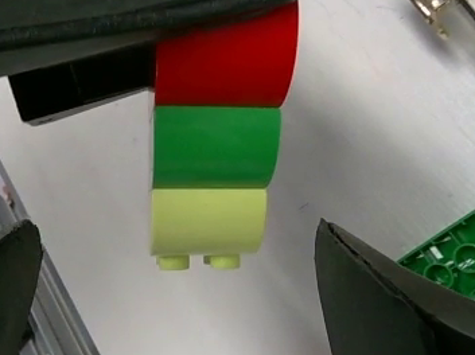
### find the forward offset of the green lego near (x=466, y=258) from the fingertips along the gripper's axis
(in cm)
Around 4.0 centimetres to go.

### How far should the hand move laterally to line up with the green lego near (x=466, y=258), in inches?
Best guess: 5.0 inches to the right.

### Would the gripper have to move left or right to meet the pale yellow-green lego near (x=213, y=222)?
Right, that's it.

